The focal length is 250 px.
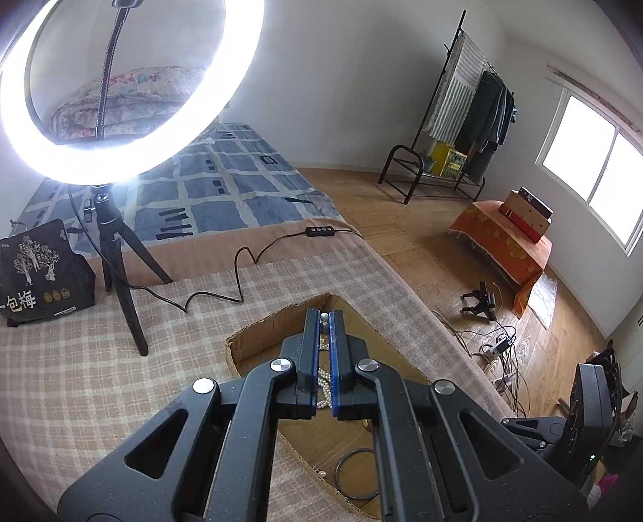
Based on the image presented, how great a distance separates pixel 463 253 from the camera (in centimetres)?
143.0

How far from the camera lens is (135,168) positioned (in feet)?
0.550

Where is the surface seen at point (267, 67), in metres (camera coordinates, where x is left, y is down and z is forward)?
(0.311, -1.053, 1.088)

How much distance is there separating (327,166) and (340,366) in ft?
6.220

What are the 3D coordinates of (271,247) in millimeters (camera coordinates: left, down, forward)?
(98, -11, 466)

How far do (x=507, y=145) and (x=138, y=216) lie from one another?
331.2 cm

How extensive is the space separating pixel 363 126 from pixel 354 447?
1.932m

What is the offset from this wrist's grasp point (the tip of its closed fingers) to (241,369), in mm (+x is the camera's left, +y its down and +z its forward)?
(99, 108, 140)

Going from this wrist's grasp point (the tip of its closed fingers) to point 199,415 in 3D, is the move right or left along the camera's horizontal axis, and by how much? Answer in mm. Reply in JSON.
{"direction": "left", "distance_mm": 33}

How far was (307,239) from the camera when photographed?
0.518 meters

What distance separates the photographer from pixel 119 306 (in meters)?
0.269

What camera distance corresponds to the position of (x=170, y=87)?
0.586 meters

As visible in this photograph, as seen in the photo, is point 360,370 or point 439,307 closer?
point 360,370

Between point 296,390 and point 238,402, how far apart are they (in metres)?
0.020

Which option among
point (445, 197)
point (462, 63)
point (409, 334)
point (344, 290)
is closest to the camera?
point (409, 334)

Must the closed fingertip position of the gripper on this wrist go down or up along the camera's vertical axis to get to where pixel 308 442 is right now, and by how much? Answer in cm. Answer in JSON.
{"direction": "down", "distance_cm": 18.0}

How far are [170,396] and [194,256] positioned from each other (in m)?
0.246

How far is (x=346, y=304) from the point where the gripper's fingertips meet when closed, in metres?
0.203

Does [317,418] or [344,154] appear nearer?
[317,418]

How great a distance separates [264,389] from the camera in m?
0.065

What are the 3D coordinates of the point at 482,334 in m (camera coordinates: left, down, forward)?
(-0.698, 0.353, 0.879)

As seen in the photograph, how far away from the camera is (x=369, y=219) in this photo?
4.575 ft

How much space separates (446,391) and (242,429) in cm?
6.0

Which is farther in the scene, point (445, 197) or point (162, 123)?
point (445, 197)

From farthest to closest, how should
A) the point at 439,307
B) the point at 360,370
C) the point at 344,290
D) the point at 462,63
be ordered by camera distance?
the point at 462,63
the point at 439,307
the point at 344,290
the point at 360,370

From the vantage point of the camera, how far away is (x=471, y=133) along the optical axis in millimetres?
1657

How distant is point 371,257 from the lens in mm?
519
